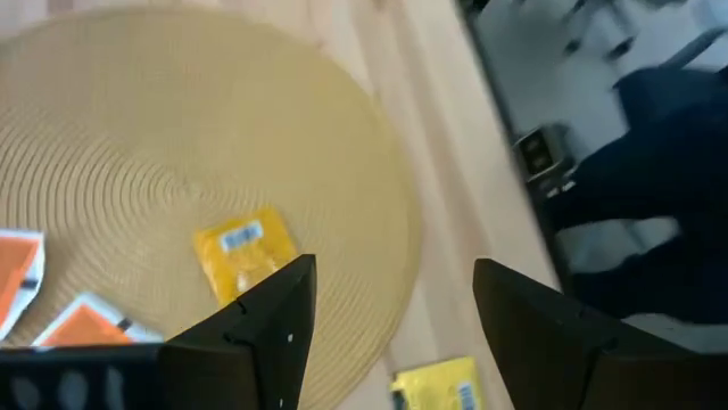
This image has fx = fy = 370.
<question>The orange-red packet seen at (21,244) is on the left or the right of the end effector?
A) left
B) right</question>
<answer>A</answer>
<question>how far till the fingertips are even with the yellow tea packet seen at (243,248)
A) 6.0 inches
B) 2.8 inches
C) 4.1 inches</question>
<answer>A</answer>
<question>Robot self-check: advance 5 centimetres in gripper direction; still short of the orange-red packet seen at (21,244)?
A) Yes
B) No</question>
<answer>A</answer>
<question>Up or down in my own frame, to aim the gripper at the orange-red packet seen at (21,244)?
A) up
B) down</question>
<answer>B</answer>
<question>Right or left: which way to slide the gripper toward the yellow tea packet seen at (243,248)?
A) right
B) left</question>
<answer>B</answer>
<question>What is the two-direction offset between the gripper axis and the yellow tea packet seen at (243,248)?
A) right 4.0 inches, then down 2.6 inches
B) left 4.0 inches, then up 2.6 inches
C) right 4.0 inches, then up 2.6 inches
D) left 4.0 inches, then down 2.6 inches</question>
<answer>D</answer>
